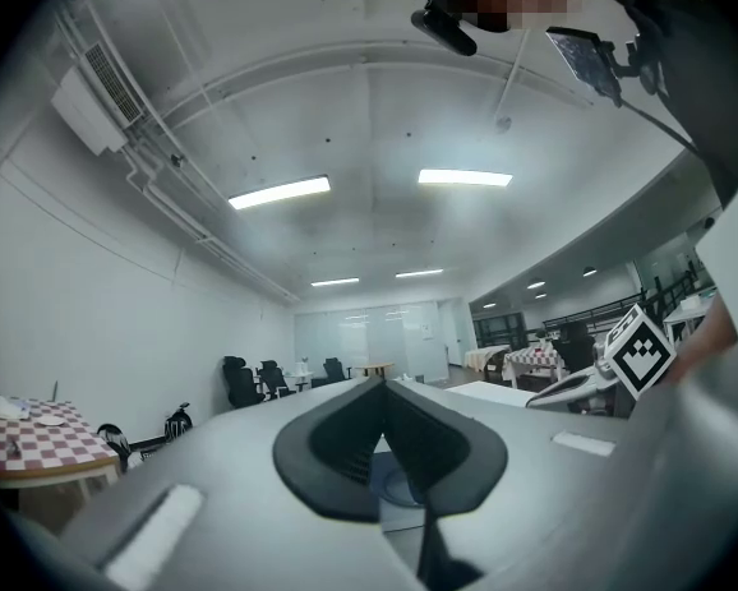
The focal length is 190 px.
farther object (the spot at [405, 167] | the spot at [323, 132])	spot at [405, 167]
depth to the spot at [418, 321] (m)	5.94
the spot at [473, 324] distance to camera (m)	5.85
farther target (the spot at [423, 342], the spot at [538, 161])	spot at [423, 342]
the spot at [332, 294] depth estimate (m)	6.36
